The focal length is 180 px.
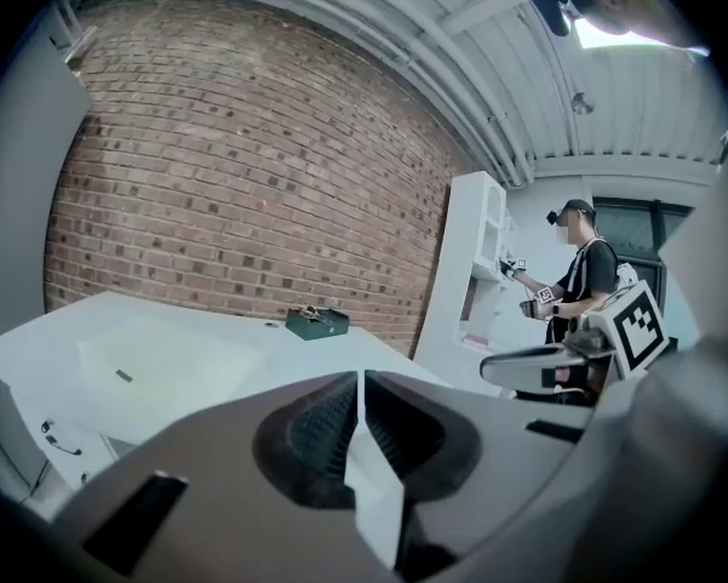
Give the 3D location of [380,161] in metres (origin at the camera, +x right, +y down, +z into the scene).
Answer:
(0.101, -0.740, 0.908)

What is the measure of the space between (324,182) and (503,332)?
6.678 feet

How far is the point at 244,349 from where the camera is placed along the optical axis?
461 millimetres

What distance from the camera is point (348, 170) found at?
0.817 metres

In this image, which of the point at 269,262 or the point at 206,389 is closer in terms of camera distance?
the point at 206,389

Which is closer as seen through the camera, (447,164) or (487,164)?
(447,164)

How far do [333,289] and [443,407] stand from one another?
2.874 feet

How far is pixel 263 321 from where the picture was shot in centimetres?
70.1

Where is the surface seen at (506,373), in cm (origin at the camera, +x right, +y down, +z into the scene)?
(14.4, 8.4, 15.1)

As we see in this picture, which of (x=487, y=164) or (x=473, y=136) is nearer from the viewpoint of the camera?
(x=473, y=136)

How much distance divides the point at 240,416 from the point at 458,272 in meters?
1.264

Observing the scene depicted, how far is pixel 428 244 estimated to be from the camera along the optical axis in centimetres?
125.2

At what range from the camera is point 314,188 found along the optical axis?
2.462 ft

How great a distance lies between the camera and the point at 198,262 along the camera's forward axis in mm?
556

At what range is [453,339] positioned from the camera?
3.514 feet

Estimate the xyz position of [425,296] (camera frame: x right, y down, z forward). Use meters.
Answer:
(0.465, 0.038, 1.344)

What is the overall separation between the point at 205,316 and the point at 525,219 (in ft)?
9.139

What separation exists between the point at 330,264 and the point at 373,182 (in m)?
0.520

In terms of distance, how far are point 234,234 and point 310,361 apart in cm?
57.0

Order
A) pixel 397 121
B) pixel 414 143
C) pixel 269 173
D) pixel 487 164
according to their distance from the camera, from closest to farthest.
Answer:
1. pixel 269 173
2. pixel 397 121
3. pixel 414 143
4. pixel 487 164

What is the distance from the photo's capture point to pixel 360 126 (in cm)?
78.8

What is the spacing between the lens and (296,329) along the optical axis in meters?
0.676

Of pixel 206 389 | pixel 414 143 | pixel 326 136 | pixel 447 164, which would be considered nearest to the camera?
pixel 206 389
